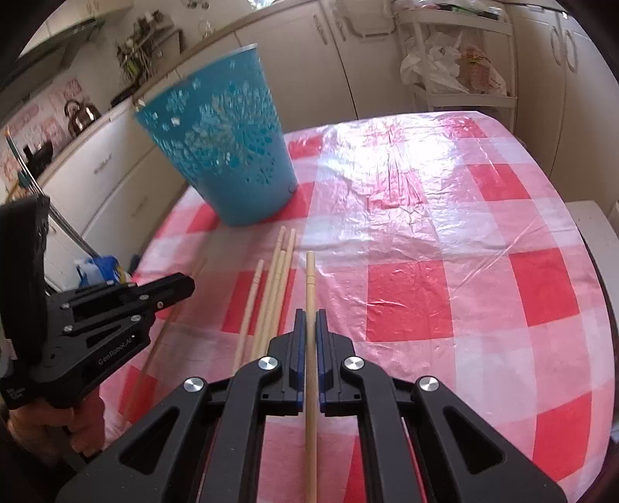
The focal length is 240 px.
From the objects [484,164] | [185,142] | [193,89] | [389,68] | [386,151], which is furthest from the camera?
[389,68]

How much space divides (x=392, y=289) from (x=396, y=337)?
3.4 centimetres

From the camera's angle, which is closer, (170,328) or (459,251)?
(459,251)

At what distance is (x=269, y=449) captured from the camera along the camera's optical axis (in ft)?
0.355

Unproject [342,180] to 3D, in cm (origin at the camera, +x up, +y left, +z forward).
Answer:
(8.2, -3.2, 23.6)

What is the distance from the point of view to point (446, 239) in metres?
0.157

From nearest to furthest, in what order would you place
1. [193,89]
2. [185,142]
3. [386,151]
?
[193,89]
[185,142]
[386,151]

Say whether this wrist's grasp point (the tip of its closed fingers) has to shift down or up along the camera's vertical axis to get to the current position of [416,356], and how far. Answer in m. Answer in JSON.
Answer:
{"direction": "down", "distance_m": 0.019}

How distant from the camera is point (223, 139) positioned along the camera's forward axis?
0.522 feet

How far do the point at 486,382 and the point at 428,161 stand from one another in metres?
0.211

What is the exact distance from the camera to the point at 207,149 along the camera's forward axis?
0.160m

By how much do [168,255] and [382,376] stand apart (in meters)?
0.279

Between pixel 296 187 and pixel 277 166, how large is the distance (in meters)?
0.042

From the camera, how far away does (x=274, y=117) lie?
188mm

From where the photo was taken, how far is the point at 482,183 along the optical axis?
0.570ft

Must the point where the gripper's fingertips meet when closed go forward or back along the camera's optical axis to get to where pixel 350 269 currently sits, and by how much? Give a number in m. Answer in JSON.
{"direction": "forward", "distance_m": 0.042}

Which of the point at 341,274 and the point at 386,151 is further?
the point at 386,151

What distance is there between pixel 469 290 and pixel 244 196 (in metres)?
0.200

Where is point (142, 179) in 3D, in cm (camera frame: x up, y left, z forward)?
(45.2, 95.2, 104.2)

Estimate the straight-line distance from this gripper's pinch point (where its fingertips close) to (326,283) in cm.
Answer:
4.7

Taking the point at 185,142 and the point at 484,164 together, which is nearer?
the point at 185,142

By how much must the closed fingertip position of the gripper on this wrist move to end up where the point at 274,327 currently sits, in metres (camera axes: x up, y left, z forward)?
(-0.011, 0.027, 0.031)

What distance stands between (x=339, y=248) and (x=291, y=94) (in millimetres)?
983

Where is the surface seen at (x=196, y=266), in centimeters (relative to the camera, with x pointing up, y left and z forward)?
(-0.7, 12.0, 22.8)

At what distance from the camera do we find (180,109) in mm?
125

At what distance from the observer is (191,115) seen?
133 millimetres

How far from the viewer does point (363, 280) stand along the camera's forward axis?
0.532 feet
